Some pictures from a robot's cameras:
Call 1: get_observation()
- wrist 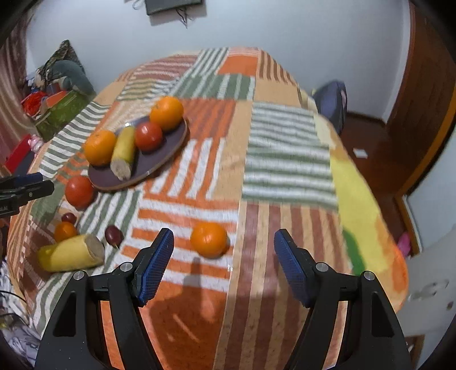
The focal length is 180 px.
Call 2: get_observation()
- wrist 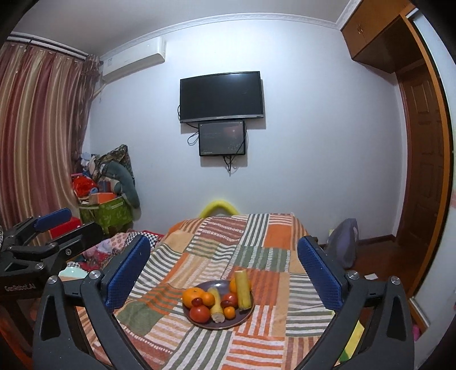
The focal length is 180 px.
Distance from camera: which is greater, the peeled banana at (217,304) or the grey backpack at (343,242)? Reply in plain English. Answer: The grey backpack, by depth.
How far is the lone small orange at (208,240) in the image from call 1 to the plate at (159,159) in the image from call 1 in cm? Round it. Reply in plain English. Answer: Estimated: 14 cm.
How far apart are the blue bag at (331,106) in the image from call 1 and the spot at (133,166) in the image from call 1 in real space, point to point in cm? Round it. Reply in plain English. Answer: About 135 cm, straight-line.
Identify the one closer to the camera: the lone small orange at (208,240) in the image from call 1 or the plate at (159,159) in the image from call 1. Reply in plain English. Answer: Closer: the lone small orange
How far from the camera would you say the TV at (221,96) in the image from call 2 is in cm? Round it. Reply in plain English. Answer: Roughly 135 cm.
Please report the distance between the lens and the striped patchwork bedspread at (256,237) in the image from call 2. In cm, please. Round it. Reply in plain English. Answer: Estimated at 75 cm.
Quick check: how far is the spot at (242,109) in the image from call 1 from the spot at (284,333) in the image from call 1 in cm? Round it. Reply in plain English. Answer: The distance is about 35 cm.
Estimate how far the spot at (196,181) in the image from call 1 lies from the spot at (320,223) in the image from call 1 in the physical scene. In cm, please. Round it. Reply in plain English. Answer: About 16 cm apart.
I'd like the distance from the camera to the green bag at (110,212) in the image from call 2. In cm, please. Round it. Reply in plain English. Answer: It's 141 cm away.
